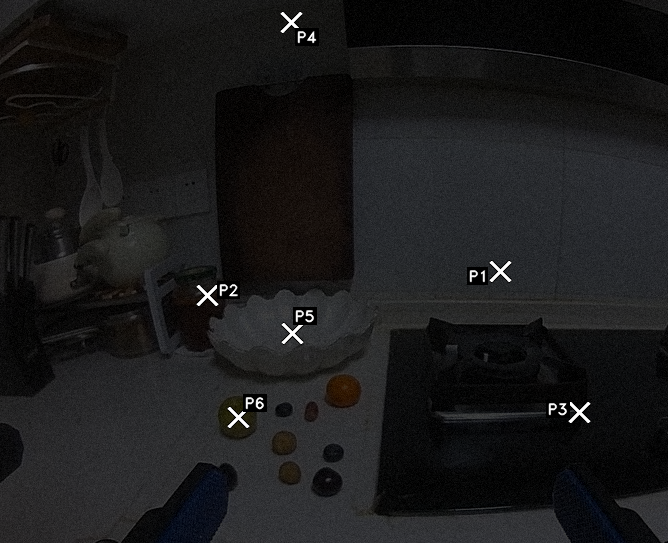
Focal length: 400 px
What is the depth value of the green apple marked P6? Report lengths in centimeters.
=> 43.1
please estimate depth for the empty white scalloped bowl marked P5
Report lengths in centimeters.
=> 73.4
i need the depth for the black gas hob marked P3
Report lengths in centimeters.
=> 40.2
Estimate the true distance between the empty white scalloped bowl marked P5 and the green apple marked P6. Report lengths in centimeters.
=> 30.9
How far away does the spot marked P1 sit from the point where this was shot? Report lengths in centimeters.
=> 73.5
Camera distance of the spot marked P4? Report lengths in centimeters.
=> 68.6
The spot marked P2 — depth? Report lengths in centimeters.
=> 69.0
